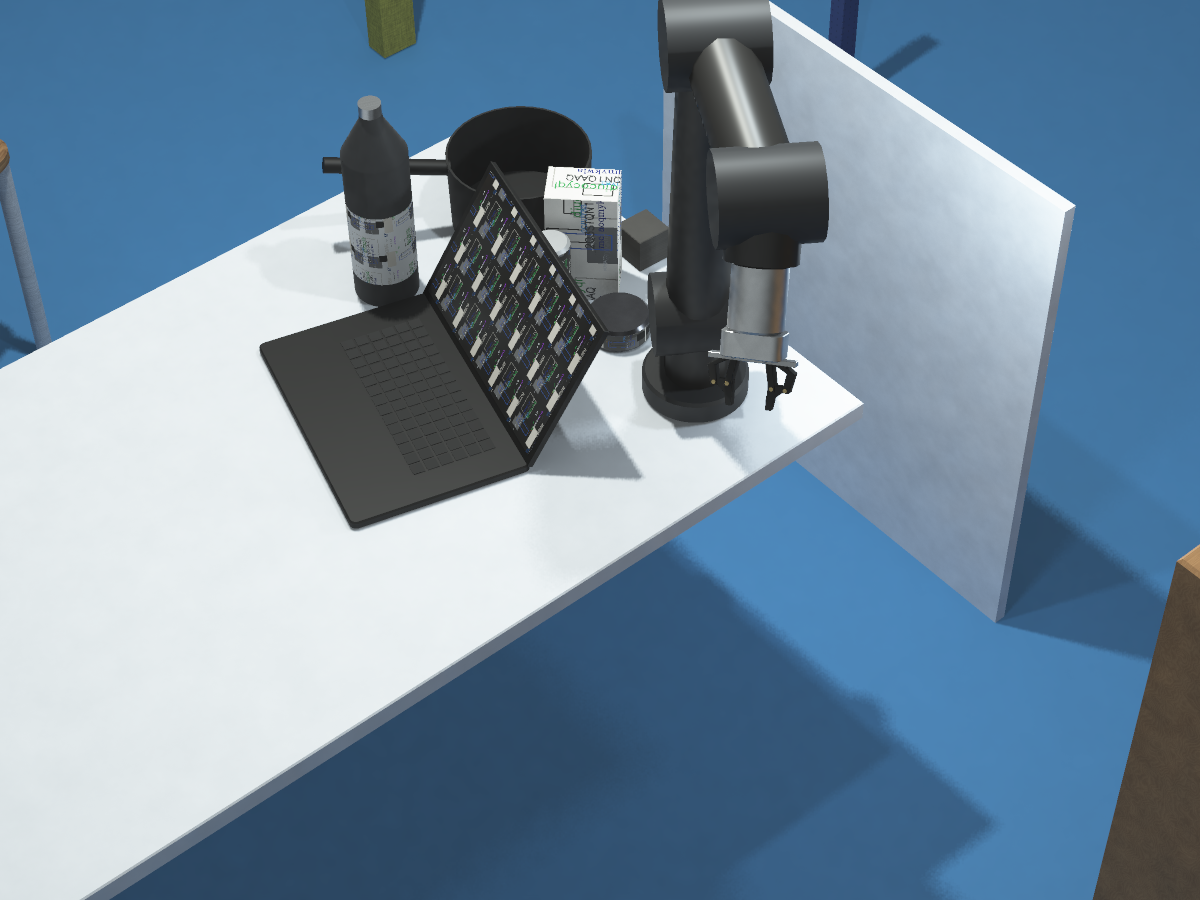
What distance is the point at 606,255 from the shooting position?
319.1 cm

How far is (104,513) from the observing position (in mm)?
2991

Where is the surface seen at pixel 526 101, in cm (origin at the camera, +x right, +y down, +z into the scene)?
(-14.2, -67.5, 467.7)

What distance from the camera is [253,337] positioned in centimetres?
320.7

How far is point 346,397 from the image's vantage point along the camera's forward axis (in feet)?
10.206

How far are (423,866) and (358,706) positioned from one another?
747 millimetres

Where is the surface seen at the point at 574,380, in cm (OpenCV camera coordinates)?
(-3.1, -8.5, 295.9)

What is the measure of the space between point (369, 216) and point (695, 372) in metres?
0.472

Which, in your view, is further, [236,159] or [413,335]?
[236,159]

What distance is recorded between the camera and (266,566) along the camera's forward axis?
2.929m

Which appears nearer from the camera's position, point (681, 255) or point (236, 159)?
point (681, 255)

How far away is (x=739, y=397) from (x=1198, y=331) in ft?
4.675

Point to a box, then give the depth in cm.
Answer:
(588, 224), 315.4 cm

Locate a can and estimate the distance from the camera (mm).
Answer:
(623, 320), 3172 mm

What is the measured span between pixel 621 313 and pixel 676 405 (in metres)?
0.180

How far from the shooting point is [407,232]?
3.175 meters

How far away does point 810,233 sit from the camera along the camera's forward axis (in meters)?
2.500

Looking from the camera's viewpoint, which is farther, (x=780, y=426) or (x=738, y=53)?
(x=780, y=426)

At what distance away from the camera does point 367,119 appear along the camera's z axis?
10.011 feet
